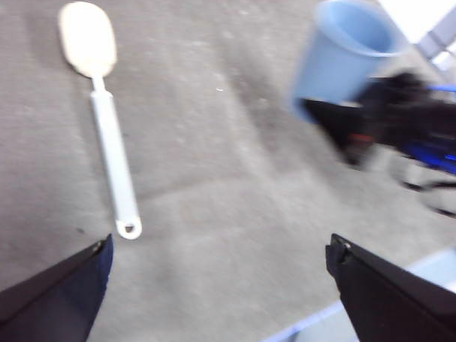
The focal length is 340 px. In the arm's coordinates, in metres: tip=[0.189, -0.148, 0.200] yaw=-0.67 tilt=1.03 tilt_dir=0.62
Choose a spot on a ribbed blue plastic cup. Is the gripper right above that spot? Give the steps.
Ribbed blue plastic cup: at (361, 27)
Going straight down, the gripper lands at: (121, 337)
Offset right in the picture ≈ 0.168 m
Offset up in the picture ≈ 0.280 m
Picture right, in the arm's axes = (cos(yaw), sin(yaw)) = (cos(-0.67), sin(-0.67)) = (0.784, -0.621)
Picture up, in the arm's axes = (-sin(yaw), cos(yaw)) = (0.621, 0.784)
Move = offset right × picture right + offset up × picture up = 0.168 × (0.784, -0.621) + 0.280 × (0.621, 0.784) = (0.306, 0.115) m
Target = tip + move = (0.189, -0.148) + (0.306, 0.115) = (0.495, -0.033) m
Length of the move = √(0.306² + 0.115²) = 0.327 m
Lined up (within 0.02 m)? 0.327 ≥ 0.02, so no
